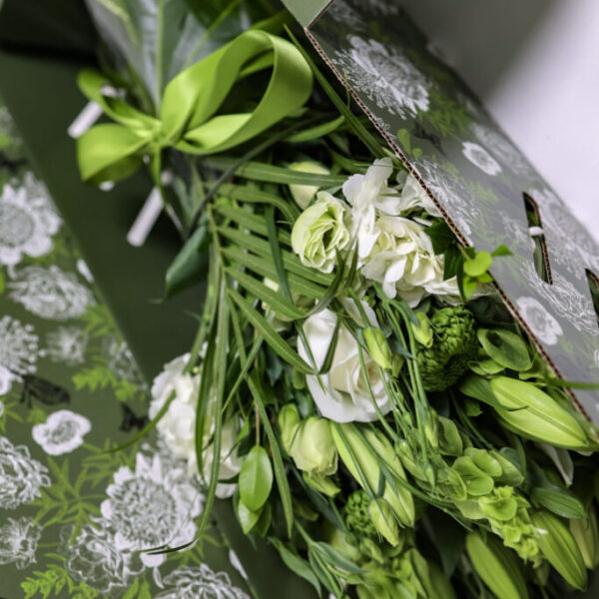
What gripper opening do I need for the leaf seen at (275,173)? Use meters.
0.012 meters
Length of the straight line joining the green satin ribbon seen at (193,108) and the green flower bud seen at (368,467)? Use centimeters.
30.2 centimeters
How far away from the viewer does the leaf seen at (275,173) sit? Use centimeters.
71.1 centimeters
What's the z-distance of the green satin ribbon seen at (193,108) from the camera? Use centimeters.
74.7 centimeters
